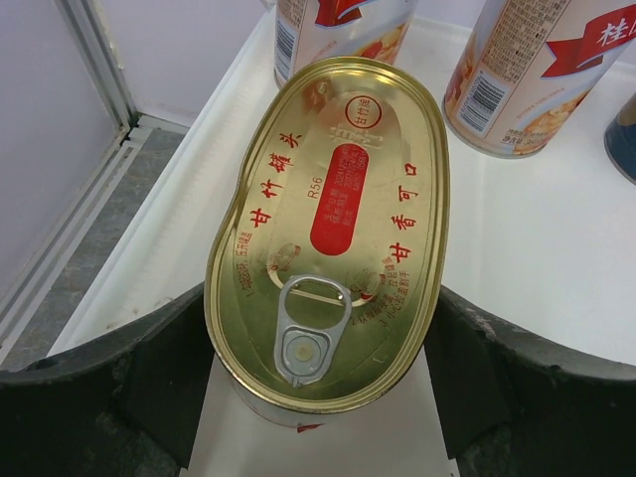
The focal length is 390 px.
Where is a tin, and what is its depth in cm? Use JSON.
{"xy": [323, 275], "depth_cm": 11.7}
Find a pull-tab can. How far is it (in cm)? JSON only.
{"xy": [316, 30], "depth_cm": 16.9}
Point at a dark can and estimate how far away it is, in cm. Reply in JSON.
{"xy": [619, 124], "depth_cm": 20.9}
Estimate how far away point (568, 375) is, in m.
0.061
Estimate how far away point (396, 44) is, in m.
0.183
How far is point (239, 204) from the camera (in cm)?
12.6
